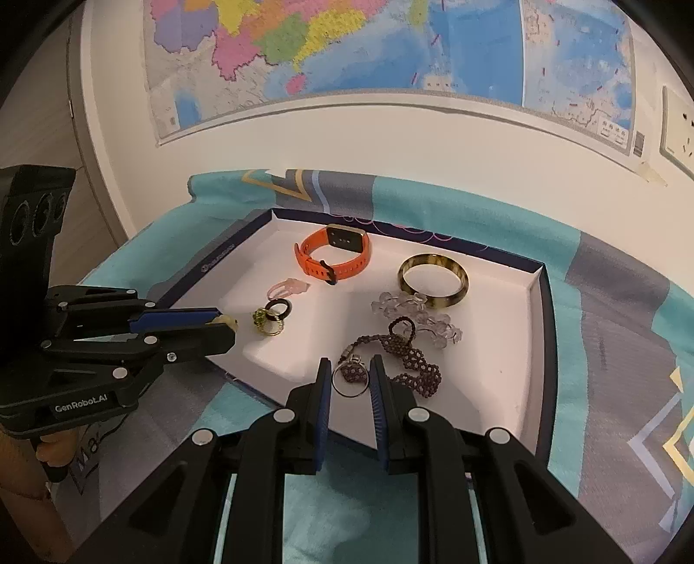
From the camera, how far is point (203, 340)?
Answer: Depth: 12.3 cm.
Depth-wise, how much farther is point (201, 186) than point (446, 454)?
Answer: Point (201, 186) is farther by 39.3 cm.
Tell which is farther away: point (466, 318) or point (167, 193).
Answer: Point (167, 193) is more distant.
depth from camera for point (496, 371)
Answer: Maybe 15.7 cm.
